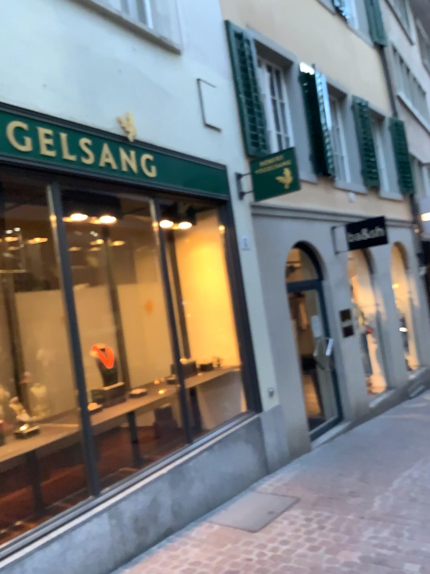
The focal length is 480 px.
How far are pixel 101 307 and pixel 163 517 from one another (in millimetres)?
1816

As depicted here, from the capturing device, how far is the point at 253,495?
178 inches

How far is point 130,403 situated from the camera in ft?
12.7

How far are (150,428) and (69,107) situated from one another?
2.94 meters

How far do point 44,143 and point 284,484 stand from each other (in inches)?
149

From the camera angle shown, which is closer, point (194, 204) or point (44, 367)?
point (44, 367)

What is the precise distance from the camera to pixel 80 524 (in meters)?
3.03

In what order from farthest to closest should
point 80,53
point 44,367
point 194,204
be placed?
point 194,204
point 44,367
point 80,53

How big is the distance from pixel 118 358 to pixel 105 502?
3.95 ft

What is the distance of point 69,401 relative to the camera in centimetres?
407

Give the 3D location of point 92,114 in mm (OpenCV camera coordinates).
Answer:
(-930, -1265, 3662)

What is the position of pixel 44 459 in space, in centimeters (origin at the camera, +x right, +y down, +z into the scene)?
(-152, 160, 432)

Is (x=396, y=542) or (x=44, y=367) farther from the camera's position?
(x=44, y=367)

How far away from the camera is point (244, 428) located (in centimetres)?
480

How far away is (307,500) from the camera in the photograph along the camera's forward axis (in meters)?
4.30

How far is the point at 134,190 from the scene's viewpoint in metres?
4.00

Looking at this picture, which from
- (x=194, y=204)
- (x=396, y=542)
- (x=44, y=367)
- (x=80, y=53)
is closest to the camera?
(x=396, y=542)

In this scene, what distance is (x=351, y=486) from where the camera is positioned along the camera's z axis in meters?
4.53

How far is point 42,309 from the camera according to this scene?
12.5 ft

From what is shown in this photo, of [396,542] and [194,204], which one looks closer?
[396,542]

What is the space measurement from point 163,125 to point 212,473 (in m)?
3.14

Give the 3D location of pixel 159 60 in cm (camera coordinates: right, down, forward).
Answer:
(-52, -207, 453)

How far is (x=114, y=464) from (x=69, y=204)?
2328 mm
